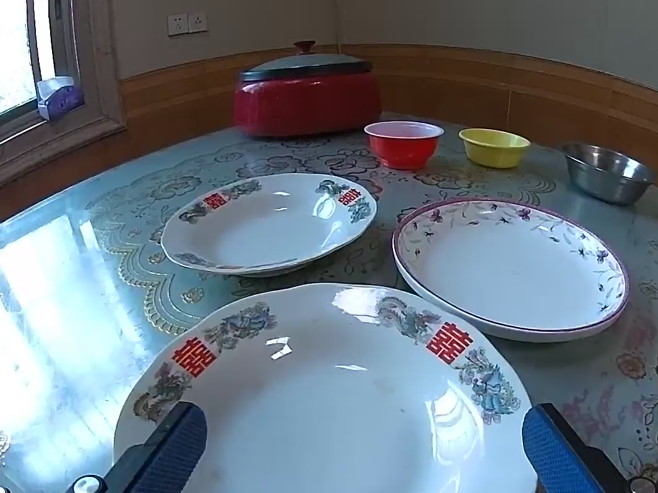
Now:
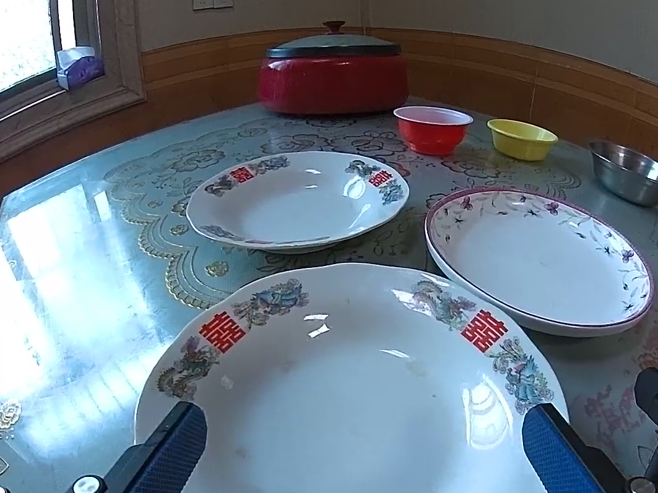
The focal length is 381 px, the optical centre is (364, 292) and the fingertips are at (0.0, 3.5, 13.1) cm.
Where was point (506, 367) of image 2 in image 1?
[471, 378]
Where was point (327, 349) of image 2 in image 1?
[295, 370]
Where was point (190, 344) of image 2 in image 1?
[163, 370]
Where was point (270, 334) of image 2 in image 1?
[238, 357]
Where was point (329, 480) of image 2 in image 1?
out of view
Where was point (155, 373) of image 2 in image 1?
[130, 399]
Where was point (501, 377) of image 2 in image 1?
[467, 388]
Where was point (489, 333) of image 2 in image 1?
[455, 345]
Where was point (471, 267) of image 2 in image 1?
[439, 280]
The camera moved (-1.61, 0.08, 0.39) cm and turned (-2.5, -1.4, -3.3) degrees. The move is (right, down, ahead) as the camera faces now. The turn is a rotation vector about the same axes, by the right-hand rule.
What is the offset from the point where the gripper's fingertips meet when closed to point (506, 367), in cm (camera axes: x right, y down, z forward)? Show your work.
In image 1: (471, 378)
Lens distortion: too large to triangulate
Estimated depth: about 18.7 cm
Right of the camera: about 7.4 cm
Down from the camera: about 3.9 cm
From the fingertips = (right, down, depth) - fingertips = (7.4, 3.9, 18.7) - (0.0, 3.5, 13.1) = (7.4, 0.4, 5.6) cm
Between the fingers? no
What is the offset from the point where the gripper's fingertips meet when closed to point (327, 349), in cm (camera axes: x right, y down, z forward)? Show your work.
In image 1: (295, 370)
Lens distortion: small
Without the rotation = (295, 370) rotated by (2.5, 1.4, 3.3) degrees = (301, 349)
Disparity in x = 301 - 327 = -26 px
Pixels from centre = 301 - 364 = -63 px
Depth = (focal length * move right - pixels from centre * move ahead) / disparity = (381 * (-1.61) - (-63) * 0.39) / (-26) = (-613.41 - (-24.57)) / (-26) = -588.84 / (-26) = 22.6 cm
Right of the camera = (x - centre x) * depth / focal length = (327 - 364) * 22.6 / 381 = -2.2 cm
Down from the camera = (y - centre y) * depth / focal length = (349 - 292) * 22.6 / 381 = 3.4 cm
From the fingertips = (right, down, depth) - fingertips = (-2.2, 3.4, 22.6) - (0.0, 3.5, 13.1) = (-2.2, -0.1, 9.5) cm
Between the fingers? no
